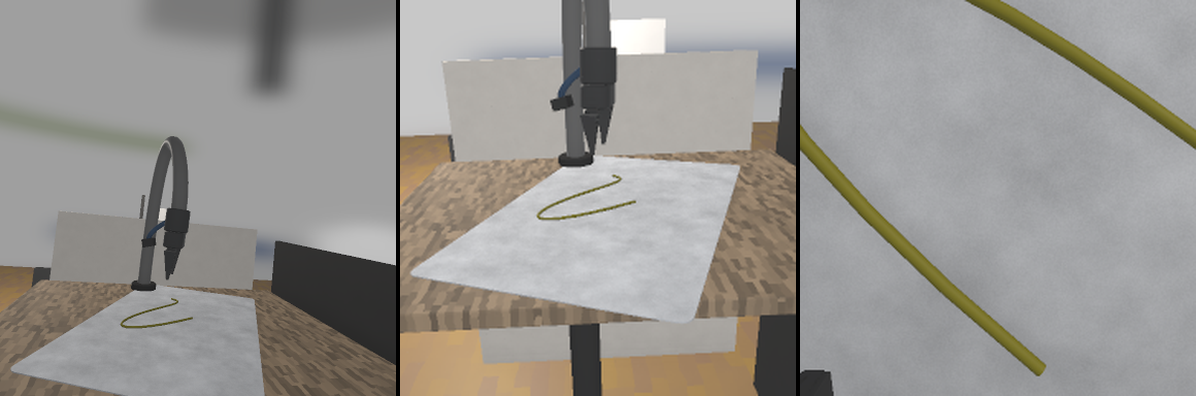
i need the depth for the spot at (956,221)
Options: 20 centimeters | 12 centimeters
Answer: 20 centimeters
Give the depth of the spot at (1121,92) relative to the camera.
Options: 36 centimeters | 17 centimeters
Answer: 17 centimeters
Distance of the spot at (924,233) from the lens?
Options: 13 centimeters | 21 centimeters | 34 centimeters
Answer: 21 centimeters
Please report the distance between the lens and the spot at (1074,52).
Options: 17 centimeters | 8 centimeters
Answer: 17 centimeters
Tell me the distance from the viewpoint to the spot at (1025,251).
Options: 10 centimeters | 20 centimeters
Answer: 20 centimeters
What depth does the camera see the spot at (970,174) at?
Options: 19 centimeters | 13 centimeters
Answer: 19 centimeters
